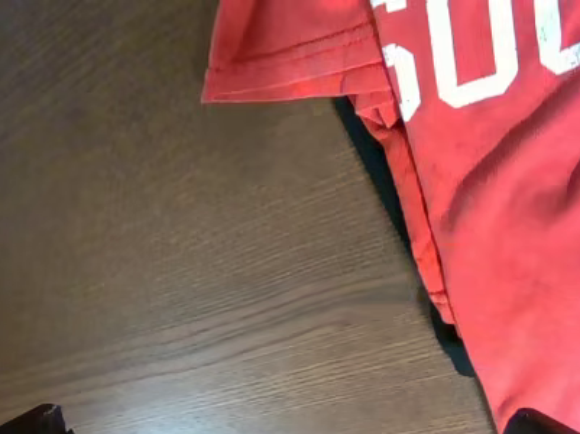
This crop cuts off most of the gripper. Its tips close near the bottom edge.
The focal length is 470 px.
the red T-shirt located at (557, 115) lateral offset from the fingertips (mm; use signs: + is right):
+97
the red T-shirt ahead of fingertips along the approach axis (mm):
102
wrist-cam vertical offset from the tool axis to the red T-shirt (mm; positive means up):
+49
